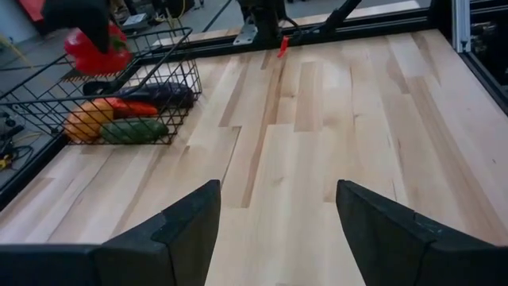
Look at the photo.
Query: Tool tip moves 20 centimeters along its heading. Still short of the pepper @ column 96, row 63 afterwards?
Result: yes
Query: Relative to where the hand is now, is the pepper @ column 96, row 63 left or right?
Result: left
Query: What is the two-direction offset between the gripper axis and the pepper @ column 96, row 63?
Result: left: 25.8 centimeters / up: 3.9 centimeters
